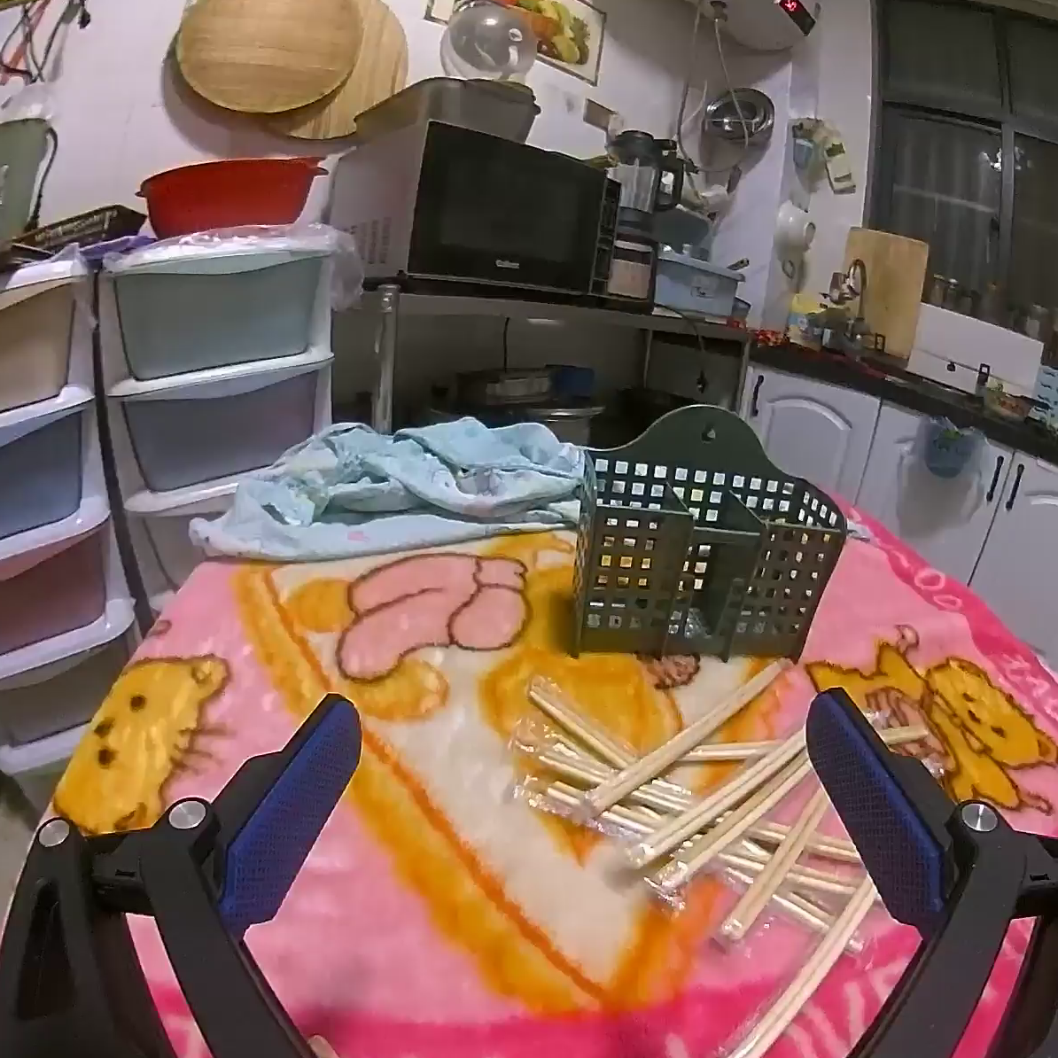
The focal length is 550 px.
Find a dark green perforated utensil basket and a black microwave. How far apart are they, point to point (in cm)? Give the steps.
Dark green perforated utensil basket: at (701, 552), depth ≈ 34.9 cm
Black microwave: at (440, 204), depth ≈ 67.6 cm
Difference in the image plane ≈ 59.1 cm
Depth difference = 67.6 − 34.9 = 32.7 cm
Distance = √(difference in the image plane² + depth difference²) = √(59.1² + 32.7²) = 67.5 cm
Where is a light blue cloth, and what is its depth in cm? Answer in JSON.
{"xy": [352, 492], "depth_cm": 46.7}
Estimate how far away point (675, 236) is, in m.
1.34
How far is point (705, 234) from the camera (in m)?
1.45
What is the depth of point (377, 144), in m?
0.68
